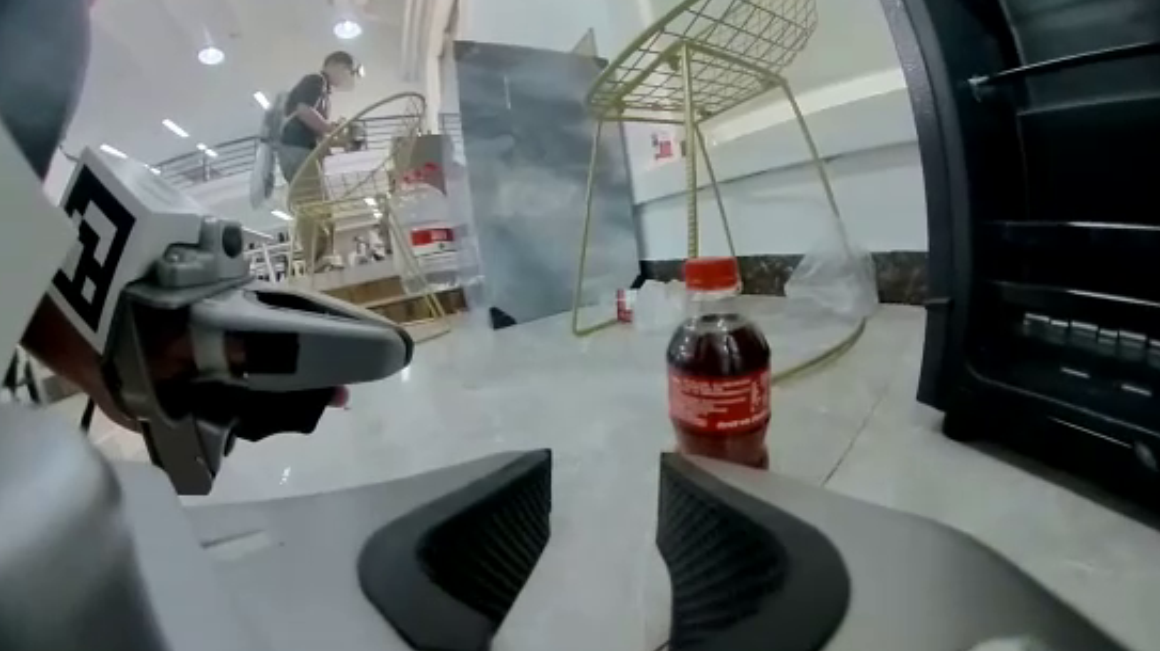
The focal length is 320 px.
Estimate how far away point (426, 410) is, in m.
0.38
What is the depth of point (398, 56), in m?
4.12
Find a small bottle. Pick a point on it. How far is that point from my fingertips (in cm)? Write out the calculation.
Where the fingertips would meet: pixel (581, 444), depth ~ 10.7 cm
Small bottle: pixel (720, 351), depth ~ 15.9 cm
Forward = object depth - fingertip depth = 15.9 - 10.7 = 5.2 cm
Right of the fingertips ~ 6.9 cm
Down from the fingertips ~ -2.3 cm
Distance = sqrt(forward**2 + right**2 + down**2) = sqrt(5.2**2 + 6.9**2 + (-2.3)**2) = 8.9 cm
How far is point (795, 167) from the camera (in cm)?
60.3
